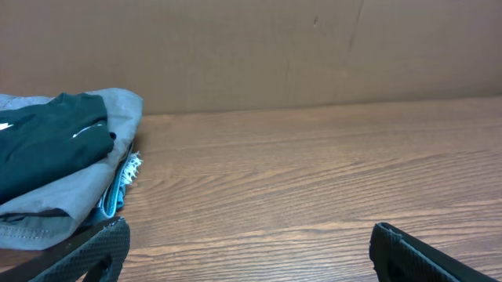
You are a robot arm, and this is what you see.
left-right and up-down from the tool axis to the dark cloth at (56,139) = Left 22 centimeters / down 5 centimeters.
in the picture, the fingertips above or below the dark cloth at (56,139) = Below.
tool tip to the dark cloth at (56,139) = 30 centimeters.
